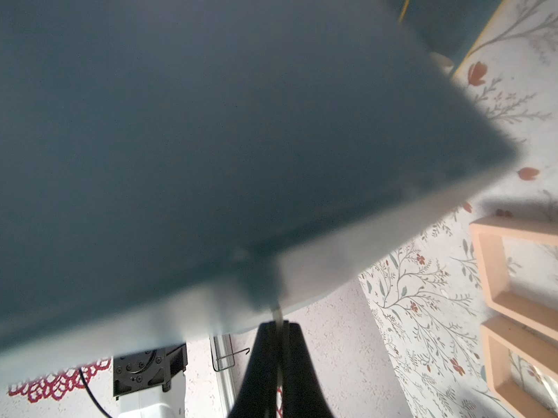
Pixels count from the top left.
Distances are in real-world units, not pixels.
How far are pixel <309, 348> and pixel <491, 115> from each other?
58.7 centimetres
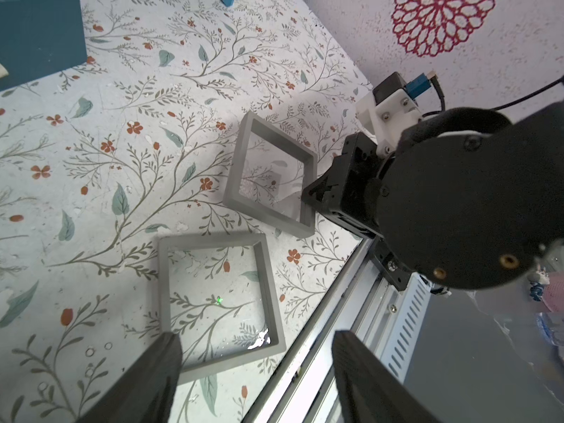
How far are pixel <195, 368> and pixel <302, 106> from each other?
38.2 centimetres
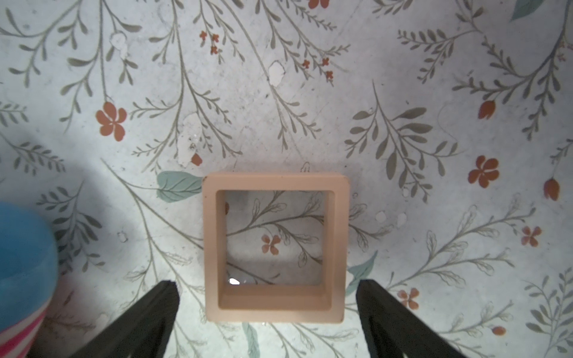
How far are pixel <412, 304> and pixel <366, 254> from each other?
3.9 centimetres
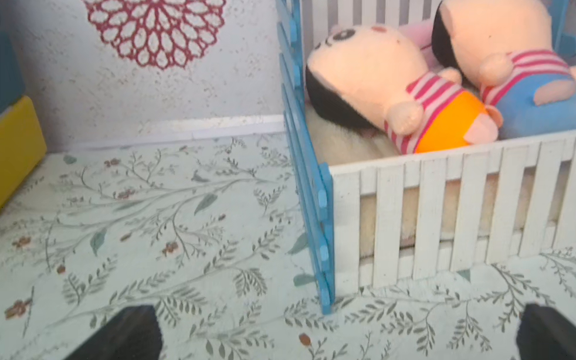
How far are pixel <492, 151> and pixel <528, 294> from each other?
11.2 centimetres
